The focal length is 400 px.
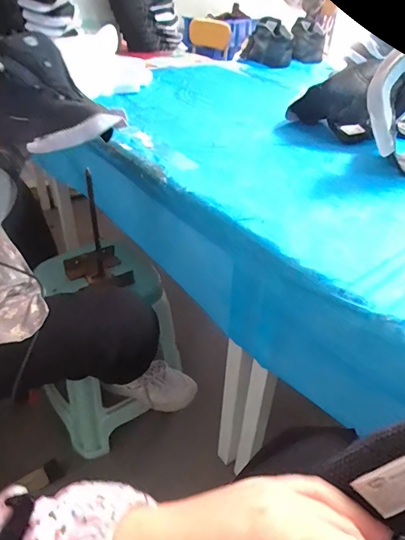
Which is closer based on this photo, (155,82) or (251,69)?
(155,82)

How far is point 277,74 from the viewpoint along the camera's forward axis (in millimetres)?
1413

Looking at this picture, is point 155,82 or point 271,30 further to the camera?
point 271,30

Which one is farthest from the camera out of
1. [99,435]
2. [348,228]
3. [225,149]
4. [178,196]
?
[99,435]

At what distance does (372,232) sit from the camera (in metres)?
0.598

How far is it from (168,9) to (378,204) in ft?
4.178

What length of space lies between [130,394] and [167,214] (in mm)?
520

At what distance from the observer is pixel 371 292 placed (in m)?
0.493

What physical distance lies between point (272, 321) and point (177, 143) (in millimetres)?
450

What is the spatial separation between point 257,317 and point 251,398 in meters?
0.210

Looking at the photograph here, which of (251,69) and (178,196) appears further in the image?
(251,69)

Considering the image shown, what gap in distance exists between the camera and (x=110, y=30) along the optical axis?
47.39 inches

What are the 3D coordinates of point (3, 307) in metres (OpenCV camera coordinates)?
(-0.324, 0.061, 0.647)

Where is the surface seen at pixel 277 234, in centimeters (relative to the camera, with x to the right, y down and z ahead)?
(11.1, -5.3, 58.7)

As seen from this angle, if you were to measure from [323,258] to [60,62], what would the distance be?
513mm

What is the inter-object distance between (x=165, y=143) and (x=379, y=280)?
54.0 cm

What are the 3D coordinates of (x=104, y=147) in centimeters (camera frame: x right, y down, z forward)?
(-21.3, -26.5, 86.3)

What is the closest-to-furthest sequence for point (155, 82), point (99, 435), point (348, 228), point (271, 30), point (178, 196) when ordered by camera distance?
point (348, 228) → point (178, 196) → point (99, 435) → point (155, 82) → point (271, 30)

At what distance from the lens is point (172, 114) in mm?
1044

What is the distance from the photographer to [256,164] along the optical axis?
0.792 m

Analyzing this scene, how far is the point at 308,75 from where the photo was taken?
1382 mm

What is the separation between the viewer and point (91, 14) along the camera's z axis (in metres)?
1.482

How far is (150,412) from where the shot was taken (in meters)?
1.064
